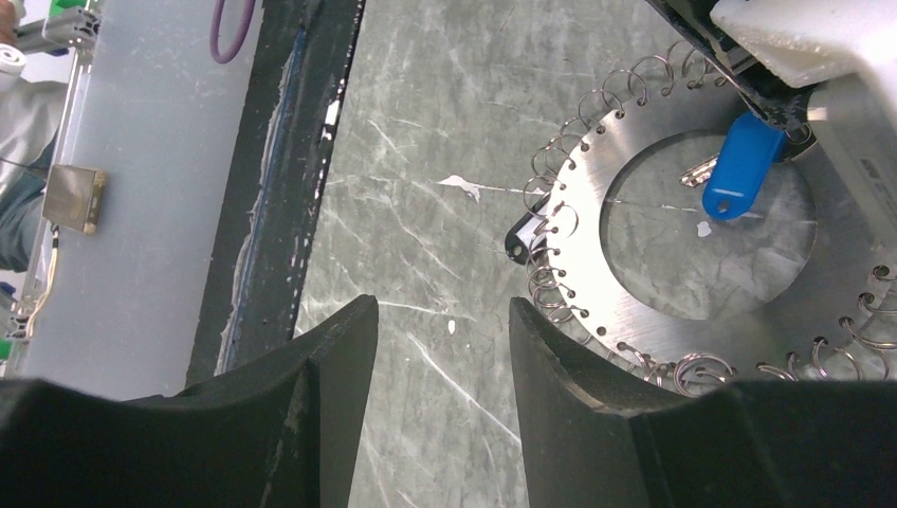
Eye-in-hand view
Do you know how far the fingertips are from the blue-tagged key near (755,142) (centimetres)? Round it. ~15cm
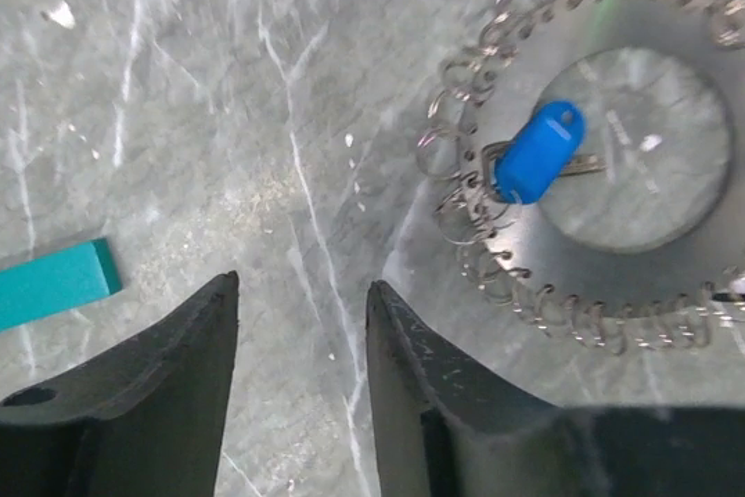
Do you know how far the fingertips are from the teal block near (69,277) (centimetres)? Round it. ~15cm
